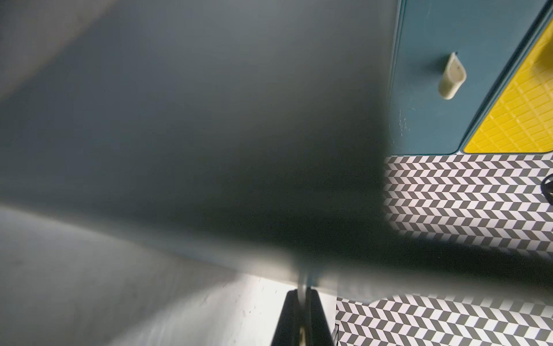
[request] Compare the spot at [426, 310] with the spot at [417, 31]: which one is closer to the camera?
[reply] The spot at [417, 31]
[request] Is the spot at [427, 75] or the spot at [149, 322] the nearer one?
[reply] The spot at [149, 322]
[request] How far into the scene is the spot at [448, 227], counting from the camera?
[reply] About 58.8cm
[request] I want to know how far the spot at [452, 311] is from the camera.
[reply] About 50.2cm
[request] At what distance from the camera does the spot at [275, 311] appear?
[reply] About 16.1cm
